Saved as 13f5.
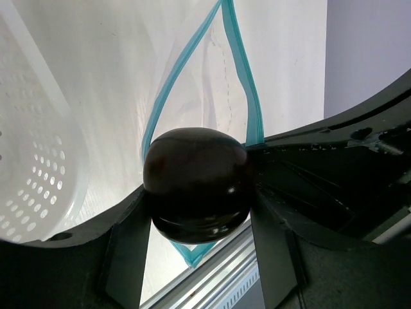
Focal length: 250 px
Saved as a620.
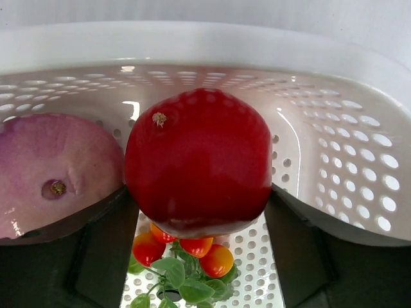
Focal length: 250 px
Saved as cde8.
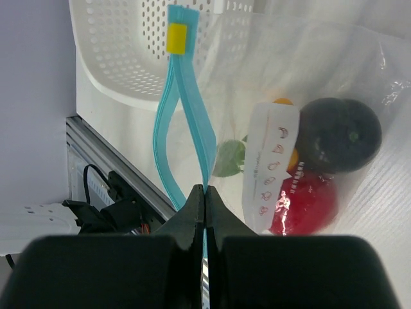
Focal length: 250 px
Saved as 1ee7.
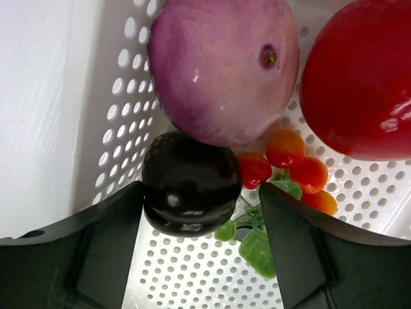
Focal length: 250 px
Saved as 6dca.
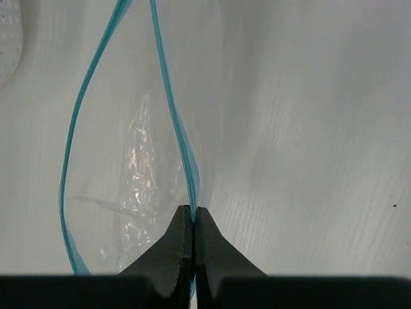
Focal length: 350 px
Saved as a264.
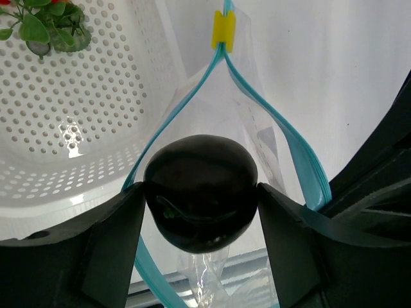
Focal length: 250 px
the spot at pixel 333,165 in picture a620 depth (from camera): 157 mm
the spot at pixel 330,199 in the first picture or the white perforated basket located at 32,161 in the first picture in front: the spot at pixel 330,199 in the first picture
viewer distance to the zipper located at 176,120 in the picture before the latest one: 299 mm
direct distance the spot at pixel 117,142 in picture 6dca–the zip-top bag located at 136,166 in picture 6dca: 26 mm
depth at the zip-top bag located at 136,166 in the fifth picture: 311 mm
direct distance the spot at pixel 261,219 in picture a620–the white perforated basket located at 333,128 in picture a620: 91 mm
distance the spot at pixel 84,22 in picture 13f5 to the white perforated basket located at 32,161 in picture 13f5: 145 mm
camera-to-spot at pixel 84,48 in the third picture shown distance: 327 mm
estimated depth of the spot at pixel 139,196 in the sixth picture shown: 132 mm
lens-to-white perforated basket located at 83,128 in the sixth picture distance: 311 mm
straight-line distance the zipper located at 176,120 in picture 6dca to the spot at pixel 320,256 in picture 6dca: 174 mm
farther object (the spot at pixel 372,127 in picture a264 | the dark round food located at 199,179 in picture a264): the spot at pixel 372,127 in picture a264
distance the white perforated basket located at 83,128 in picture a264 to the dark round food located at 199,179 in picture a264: 244 mm
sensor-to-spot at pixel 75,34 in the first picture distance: 244 mm
